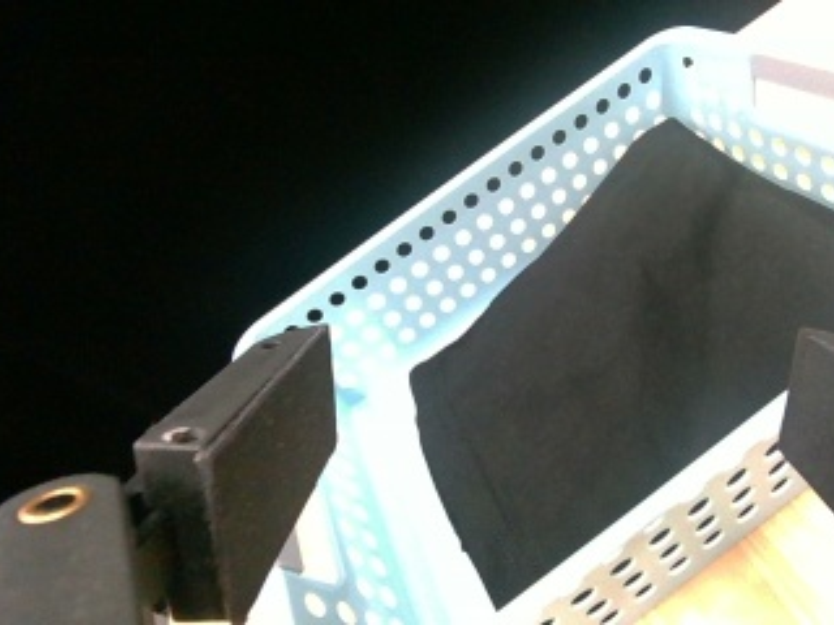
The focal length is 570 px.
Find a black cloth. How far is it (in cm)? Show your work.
Pixel: (618, 358)
Edge pixels: (436, 480), (799, 196)
Apparent span = √((799 − 436)² + (480 − 196)²) = 461 px
Physical span ≈ 21.8 cm
Distance from the camera = focal length × physical span / apparent span = 570 × 21.8 / 461 = 27.0 cm
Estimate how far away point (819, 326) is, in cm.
24.3
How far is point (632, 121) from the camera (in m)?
0.329
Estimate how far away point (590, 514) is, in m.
0.222
